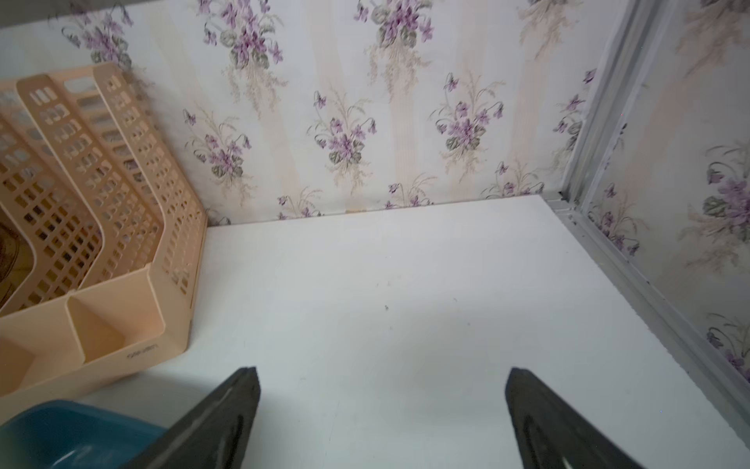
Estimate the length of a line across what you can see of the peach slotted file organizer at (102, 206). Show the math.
True size ≈ 39.4 cm
Edge pixels: (103, 64), (103, 383)
Size in the image = 383 - 64 = 319 px
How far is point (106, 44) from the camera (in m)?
0.407
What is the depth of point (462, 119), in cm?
47.6
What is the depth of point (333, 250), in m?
0.452
